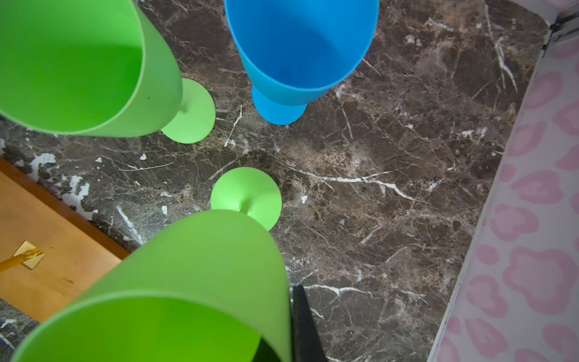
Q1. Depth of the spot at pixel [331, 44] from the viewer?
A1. 15.8 cm

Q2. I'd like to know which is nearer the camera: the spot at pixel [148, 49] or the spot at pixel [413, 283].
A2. The spot at pixel [148, 49]

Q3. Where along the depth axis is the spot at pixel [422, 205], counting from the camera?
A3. 31.7 cm

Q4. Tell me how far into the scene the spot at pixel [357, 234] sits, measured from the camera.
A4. 30.9 cm

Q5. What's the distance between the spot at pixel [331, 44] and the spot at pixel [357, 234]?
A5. 24.2 cm

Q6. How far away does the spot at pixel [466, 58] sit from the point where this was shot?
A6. 29.7 cm

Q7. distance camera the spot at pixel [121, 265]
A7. 6.7 cm

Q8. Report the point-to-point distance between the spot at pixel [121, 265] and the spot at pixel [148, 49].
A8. 9.7 cm

